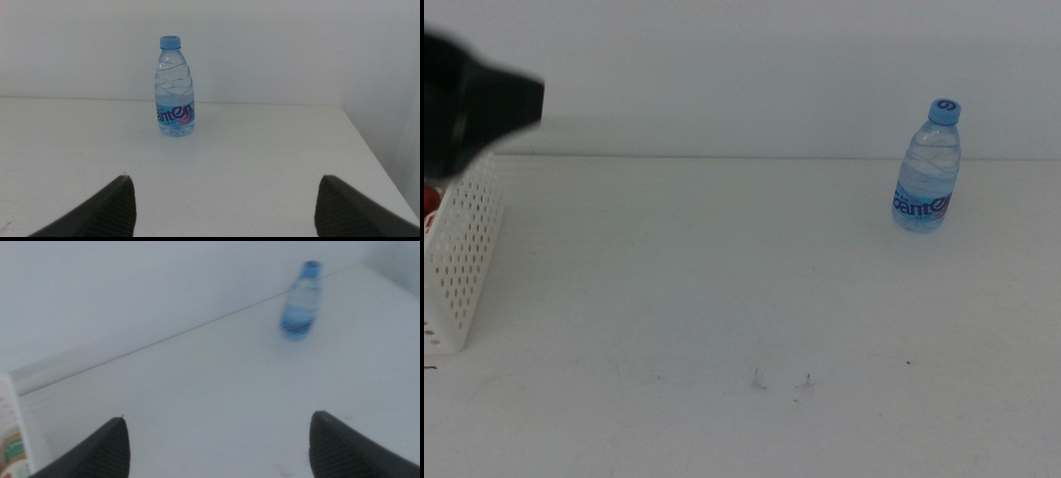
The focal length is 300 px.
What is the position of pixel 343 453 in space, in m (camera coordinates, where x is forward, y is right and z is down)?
(0.092, 0.040, 0.028)

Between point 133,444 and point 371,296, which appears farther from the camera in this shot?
point 371,296

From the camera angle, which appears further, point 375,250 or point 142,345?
point 375,250

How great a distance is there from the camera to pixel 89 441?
0.094m

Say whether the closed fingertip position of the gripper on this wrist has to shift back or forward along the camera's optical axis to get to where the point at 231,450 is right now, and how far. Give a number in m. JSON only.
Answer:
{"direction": "forward", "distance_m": 0.373}

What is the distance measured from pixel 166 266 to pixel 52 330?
229 mm

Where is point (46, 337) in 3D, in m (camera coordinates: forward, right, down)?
(0.526, -0.293, -0.042)

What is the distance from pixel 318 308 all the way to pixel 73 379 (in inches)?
22.61

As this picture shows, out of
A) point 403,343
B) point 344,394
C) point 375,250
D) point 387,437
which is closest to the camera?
point 387,437

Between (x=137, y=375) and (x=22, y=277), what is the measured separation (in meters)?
0.262

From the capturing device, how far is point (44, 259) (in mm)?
433

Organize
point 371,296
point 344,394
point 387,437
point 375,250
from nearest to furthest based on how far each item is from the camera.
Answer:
point 387,437 < point 344,394 < point 371,296 < point 375,250

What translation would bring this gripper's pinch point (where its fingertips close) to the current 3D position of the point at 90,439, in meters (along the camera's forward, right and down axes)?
(-0.023, -0.043, -0.003)

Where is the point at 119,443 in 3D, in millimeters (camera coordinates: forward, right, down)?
(106, -33, 29)

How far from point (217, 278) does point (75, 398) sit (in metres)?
0.368

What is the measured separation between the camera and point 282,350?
24.87 inches

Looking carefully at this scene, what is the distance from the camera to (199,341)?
26.11 inches

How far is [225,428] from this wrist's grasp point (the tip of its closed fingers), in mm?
409

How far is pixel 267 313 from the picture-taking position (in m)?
0.714

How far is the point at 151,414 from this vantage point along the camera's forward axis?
1.787 feet

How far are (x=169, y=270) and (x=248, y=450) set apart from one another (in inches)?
13.62

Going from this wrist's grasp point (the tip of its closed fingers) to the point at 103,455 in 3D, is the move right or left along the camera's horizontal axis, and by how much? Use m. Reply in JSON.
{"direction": "left", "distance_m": 0.038}

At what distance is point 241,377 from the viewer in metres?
0.590

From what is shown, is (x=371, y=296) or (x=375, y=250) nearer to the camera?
(x=371, y=296)

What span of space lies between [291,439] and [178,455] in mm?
191

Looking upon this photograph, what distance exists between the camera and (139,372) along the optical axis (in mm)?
614

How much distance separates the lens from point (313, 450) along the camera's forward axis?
0.376 feet
